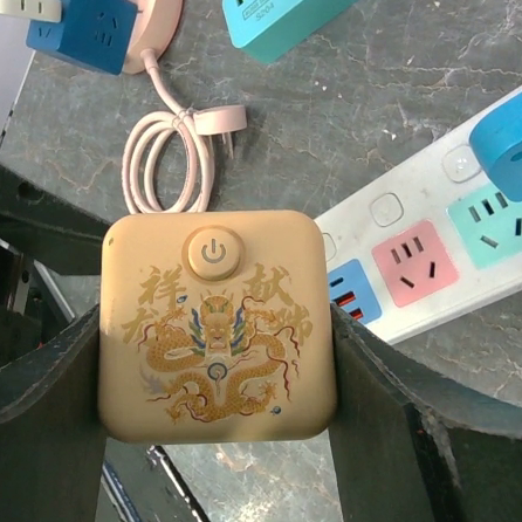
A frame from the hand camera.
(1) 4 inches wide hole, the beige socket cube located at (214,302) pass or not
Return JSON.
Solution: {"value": true}
